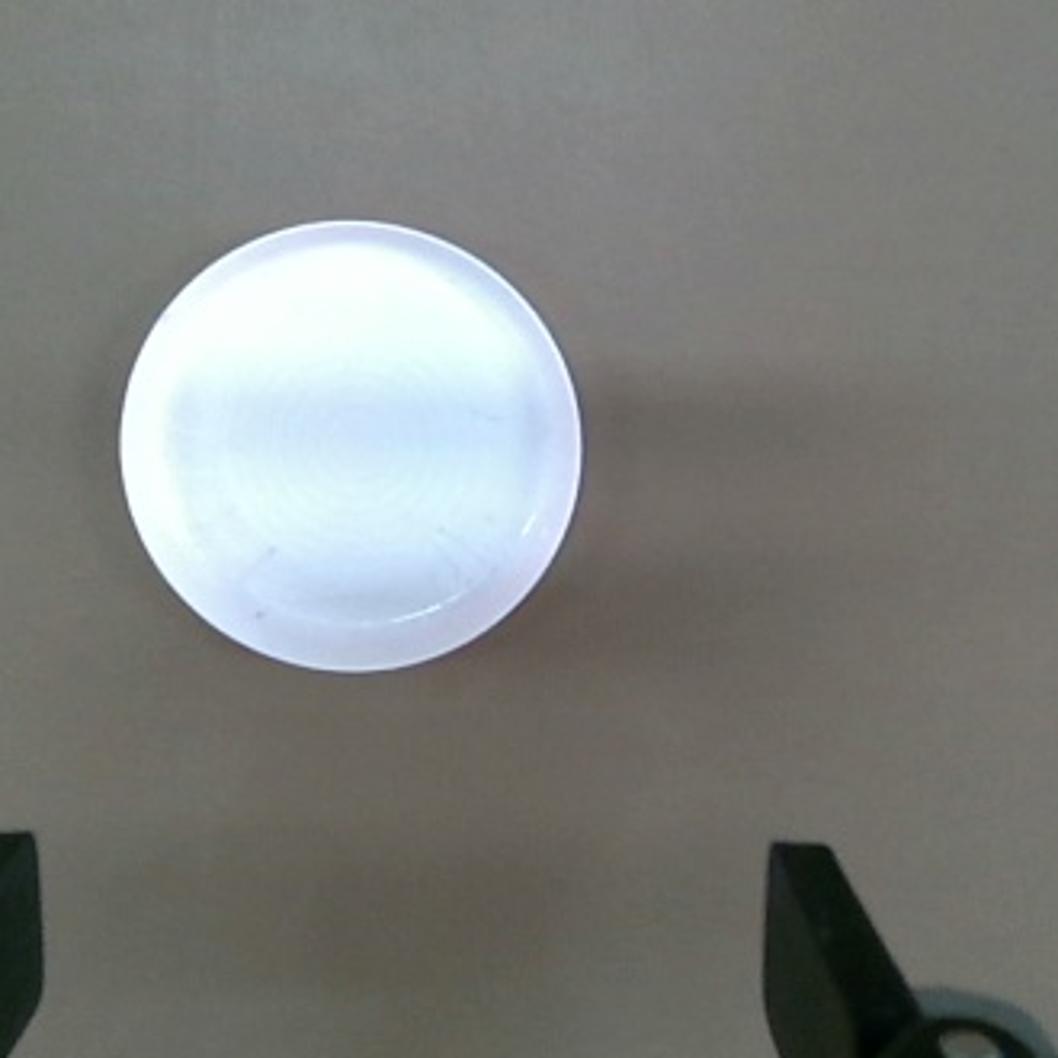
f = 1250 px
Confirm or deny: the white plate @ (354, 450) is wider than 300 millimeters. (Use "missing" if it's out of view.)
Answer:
nope
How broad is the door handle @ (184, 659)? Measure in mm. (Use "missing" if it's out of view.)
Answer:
missing
